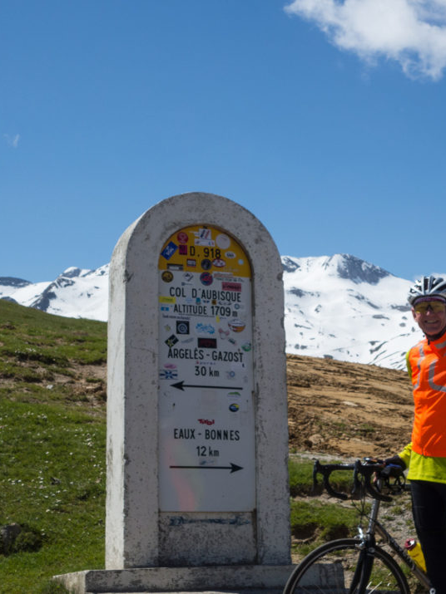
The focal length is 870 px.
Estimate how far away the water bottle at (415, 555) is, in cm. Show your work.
Opposite edges: (413, 538), (426, 572)
Actual size ≈ 23.2 cm
Apparent size = √((426 - 413)² + (572 - 538)²) = 36 px
Depth = focal length · actual size / apparent size = 870 · 23.2 / 36 = 560.7 cm
